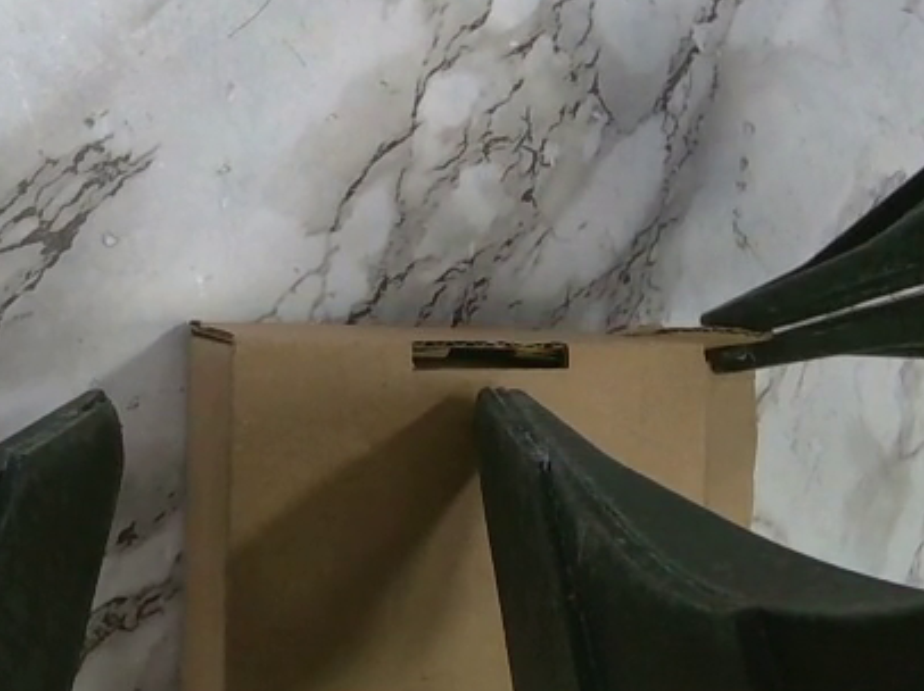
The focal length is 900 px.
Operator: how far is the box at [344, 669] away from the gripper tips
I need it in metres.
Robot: approximately 0.041 m
